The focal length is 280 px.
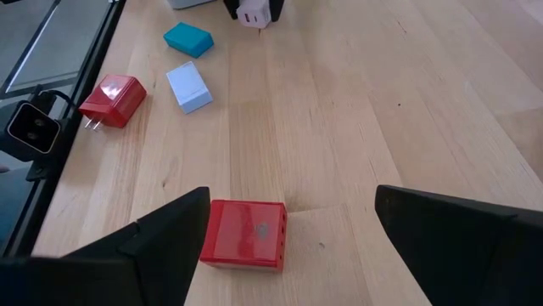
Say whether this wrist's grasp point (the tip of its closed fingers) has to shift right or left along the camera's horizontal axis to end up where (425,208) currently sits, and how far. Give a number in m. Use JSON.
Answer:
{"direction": "right", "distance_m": 0.034}

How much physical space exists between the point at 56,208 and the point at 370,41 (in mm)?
375

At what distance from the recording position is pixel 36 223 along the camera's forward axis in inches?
10.39

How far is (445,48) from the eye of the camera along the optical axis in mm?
287

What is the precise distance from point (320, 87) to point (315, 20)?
0.118m

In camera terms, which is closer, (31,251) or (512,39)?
(31,251)

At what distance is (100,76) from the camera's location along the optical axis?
0.376 meters

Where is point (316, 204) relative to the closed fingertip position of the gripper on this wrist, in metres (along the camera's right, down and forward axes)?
(0.026, 0.023, 0.113)

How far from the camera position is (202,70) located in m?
0.339

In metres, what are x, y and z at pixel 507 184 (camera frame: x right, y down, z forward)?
(0.177, 0.024, 0.203)

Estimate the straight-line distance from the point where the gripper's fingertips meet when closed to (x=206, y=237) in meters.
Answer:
0.111

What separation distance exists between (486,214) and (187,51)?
14.12 inches

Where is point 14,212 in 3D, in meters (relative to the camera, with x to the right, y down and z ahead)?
(-0.254, 0.060, 0.271)

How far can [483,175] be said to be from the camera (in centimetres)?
21.0

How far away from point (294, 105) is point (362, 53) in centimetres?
10.1

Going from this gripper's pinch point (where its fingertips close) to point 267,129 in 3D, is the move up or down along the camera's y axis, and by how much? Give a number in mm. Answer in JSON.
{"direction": "up", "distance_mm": 41}

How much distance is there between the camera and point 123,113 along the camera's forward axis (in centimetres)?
30.5

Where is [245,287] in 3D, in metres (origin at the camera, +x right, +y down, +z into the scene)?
(-0.018, 0.098, 0.198)

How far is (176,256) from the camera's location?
0.254 ft

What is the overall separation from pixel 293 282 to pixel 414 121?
0.172 metres

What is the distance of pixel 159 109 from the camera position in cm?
31.6

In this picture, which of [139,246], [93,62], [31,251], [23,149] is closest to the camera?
[139,246]

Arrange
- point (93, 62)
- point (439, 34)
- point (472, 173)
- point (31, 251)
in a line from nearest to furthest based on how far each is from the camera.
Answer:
point (472, 173) < point (31, 251) < point (439, 34) < point (93, 62)

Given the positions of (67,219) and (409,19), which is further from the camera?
(409,19)

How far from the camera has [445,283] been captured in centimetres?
7.2

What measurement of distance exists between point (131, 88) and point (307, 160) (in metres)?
0.216

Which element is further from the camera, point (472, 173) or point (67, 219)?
point (67, 219)
